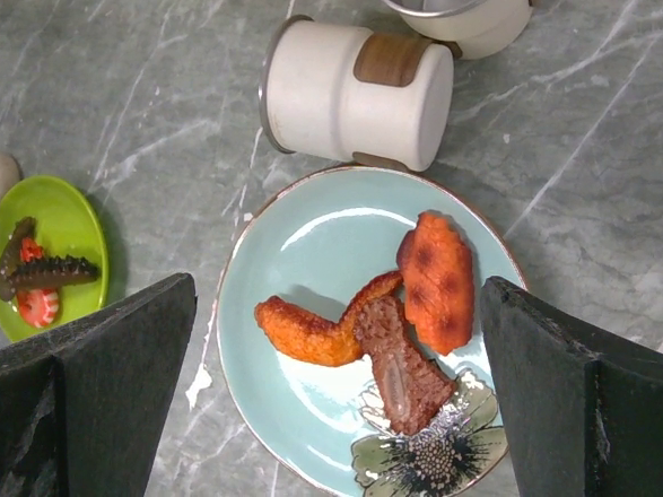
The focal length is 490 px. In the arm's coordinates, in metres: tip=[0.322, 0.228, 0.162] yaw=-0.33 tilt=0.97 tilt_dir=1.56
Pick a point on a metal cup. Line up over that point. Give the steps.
Metal cup: at (461, 19)
Where the gripper would land: (443, 265)
Gap right in the picture ≈ 0.022 m
Gap up in the picture ≈ 0.110 m
Picture right, in the arm's axes = (cos(yaw), sin(yaw)) = (cos(-0.33), sin(-0.33)) = (0.946, -0.324)
Picture up, in the arm's axes = (-sin(yaw), cos(yaw)) = (0.324, 0.946)
Move = gap right × picture right + gap up × picture up = 0.022 × (0.946, -0.324) + 0.110 × (0.324, 0.946) = (0.056, 0.097) m
Goal = tip + move = (0.322, 0.228) + (0.056, 0.097) = (0.378, 0.325) m
Distance to move = √(0.056² + 0.097²) = 0.112 m
Lined up to begin with (within 0.02 m)? 0.112 ≥ 0.02, so no
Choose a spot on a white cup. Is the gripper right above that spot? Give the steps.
White cup: at (355, 81)
Where the gripper would land: (443, 265)
Gap right in the picture ≈ -0.031 m
Gap up in the picture ≈ 0.090 m
Picture right, in the arm's axes = (cos(yaw), sin(yaw)) = (cos(-0.33), sin(-0.33)) = (0.946, -0.324)
Picture up, in the arm's axes = (-sin(yaw), cos(yaw)) = (0.324, 0.946)
Move = gap right × picture right + gap up × picture up = -0.031 × (0.946, -0.324) + 0.090 × (0.324, 0.946) = (0.000, 0.095) m
Goal = tip + move = (0.322, 0.228) + (0.000, 0.095) = (0.322, 0.323) m
Distance to move = √(0.000² + 0.095²) = 0.095 m
Lined up (within 0.02 m)? 0.095 ≥ 0.02, so no
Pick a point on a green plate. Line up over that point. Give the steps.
Green plate: at (42, 198)
Where the gripper would land: (443, 265)
Gap right in the picture ≈ -0.347 m
Gap up in the picture ≈ 0.048 m
Picture right, in the arm's axes = (cos(yaw), sin(yaw)) = (cos(-0.33), sin(-0.33)) = (0.946, -0.324)
Picture up, in the arm's axes = (-sin(yaw), cos(yaw)) = (0.324, 0.946)
Move = gap right × picture right + gap up × picture up = -0.347 × (0.946, -0.324) + 0.048 × (0.324, 0.946) = (-0.313, 0.158) m
Goal = tip + move = (0.322, 0.228) + (-0.313, 0.158) = (0.009, 0.386) m
Distance to move = √((-0.313)² + 0.158²) = 0.351 m
Lined up to begin with (within 0.02 m)? 0.351 ≥ 0.02, so no
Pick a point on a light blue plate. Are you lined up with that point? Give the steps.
Light blue plate: at (317, 243)
Where the gripper would land: (443, 265)
Gap right in the picture ≈ -0.084 m
Gap up in the picture ≈ 0.011 m
Picture right, in the arm's axes = (cos(yaw), sin(yaw)) = (cos(-0.33), sin(-0.33)) = (0.946, -0.324)
Picture up, in the arm's axes = (-sin(yaw), cos(yaw)) = (0.324, 0.946)
Move = gap right × picture right + gap up × picture up = -0.084 × (0.946, -0.324) + 0.011 × (0.324, 0.946) = (-0.076, 0.038) m
Goal = tip + move = (0.322, 0.228) + (-0.076, 0.038) = (0.246, 0.266) m
Distance to move = √((-0.076)² + 0.038²) = 0.085 m
Lined up (within 0.02 m)? 0.085 ≥ 0.02, so no
